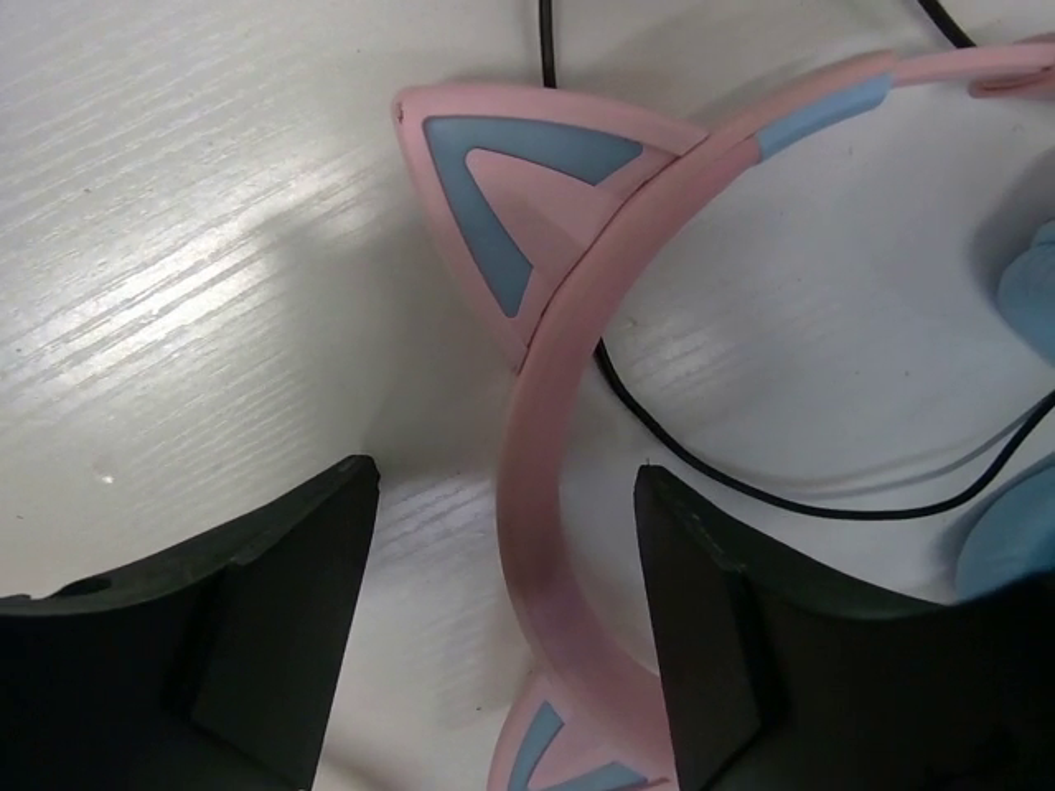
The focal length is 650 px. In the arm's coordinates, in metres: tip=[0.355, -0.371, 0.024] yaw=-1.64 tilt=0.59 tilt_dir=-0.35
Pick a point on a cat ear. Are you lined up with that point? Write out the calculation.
Cat ear: at (521, 172)
Going straight down, the gripper lands at: (501, 473)
Gap right in the image ~ 0.002 m
Gap up in the image ~ 0.064 m
Image right, in the arm's axes = (cos(yaw), sin(yaw)) = (cos(-1.64), sin(-1.64)) = (-0.069, -0.998)
Image up, in the arm's axes = (-sin(yaw), cos(yaw)) = (0.998, -0.069)
Move = gap right * image right + gap up * image up = 0.002 * (-0.069, -0.998) + 0.064 * (0.998, -0.069) = (0.064, -0.006) m
Goal = tip + move = (0.355, -0.371) + (0.064, -0.006) = (0.419, -0.377) m
Distance to move = sqrt(0.064**2 + (-0.006)**2) = 0.064 m
Lined up (within 0.02 m)? 0.064 >= 0.02, so no
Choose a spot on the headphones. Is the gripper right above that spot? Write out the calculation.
Headphones: at (554, 193)
Going straight down, the gripper lands at: (501, 473)
Gap right in the image ~ 0.007 m
Gap up in the image ~ 0.062 m
Image right, in the arm's axes = (cos(yaw), sin(yaw)) = (cos(-1.64), sin(-1.64)) = (-0.069, -0.998)
Image up, in the arm's axes = (-sin(yaw), cos(yaw)) = (0.998, -0.069)
Move = gap right * image right + gap up * image up = 0.007 * (-0.069, -0.998) + 0.062 * (0.998, -0.069) = (0.061, -0.011) m
Goal = tip + move = (0.355, -0.371) + (0.061, -0.011) = (0.416, -0.382) m
Distance to move = sqrt(0.061**2 + (-0.011)**2) = 0.062 m
Lined up (within 0.02 m)? 0.062 >= 0.02, so no
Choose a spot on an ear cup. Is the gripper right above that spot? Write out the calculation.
Ear cup: at (1027, 284)
Going straight down, the gripper lands at: (501, 473)
Gap right in the image ~ 0.114 m
Gap up in the image ~ 0.043 m
Image right, in the arm's axes = (cos(yaw), sin(yaw)) = (cos(-1.64), sin(-1.64)) = (-0.069, -0.998)
Image up, in the arm's axes = (-sin(yaw), cos(yaw)) = (0.998, -0.069)
Move = gap right * image right + gap up * image up = 0.114 * (-0.069, -0.998) + 0.043 * (0.998, -0.069) = (0.035, -0.117) m
Goal = tip + move = (0.355, -0.371) + (0.035, -0.117) = (0.390, -0.488) m
Distance to move = sqrt(0.035**2 + (-0.117)**2) = 0.122 m
Lined up (within 0.02 m)? 0.122 >= 0.02, so no
